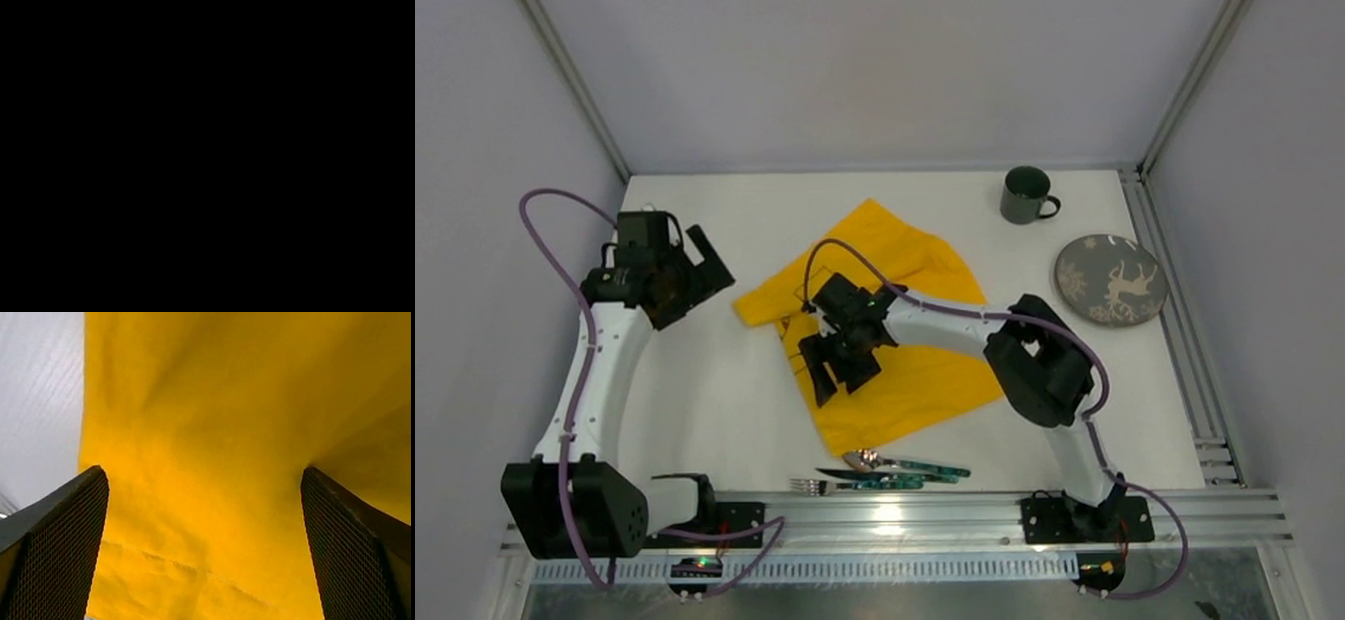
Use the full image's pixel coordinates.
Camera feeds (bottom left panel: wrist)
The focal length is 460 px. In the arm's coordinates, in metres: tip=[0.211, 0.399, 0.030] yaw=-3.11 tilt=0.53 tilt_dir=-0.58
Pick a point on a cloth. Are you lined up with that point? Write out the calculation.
Cloth: pixel (304, 345)
Spot straight below the gripper: (214, 454)
Gap right in the picture ≈ 0.026 m
Gap up in the picture ≈ 0.046 m
Picture right, in the arm's axes = (cos(yaw), sin(yaw)) = (cos(-3.11), sin(-3.11)) = (-1.000, -0.032)
Picture up, in the arm's axes = (-sin(yaw), cos(yaw)) = (0.032, -1.000)
Move = gap right × picture right + gap up × picture up = 0.026 × (-1.000, -0.032) + 0.046 × (0.032, -1.000) = (-0.025, -0.047) m
Goal = tip + move = (0.211, 0.399) + (-0.025, -0.047) = (0.186, 0.352) m
Distance to move = √((-0.025)² + (-0.047)²) = 0.053 m
Lined up (within 0.02 m)? 0.053 ≥ 0.02, so no
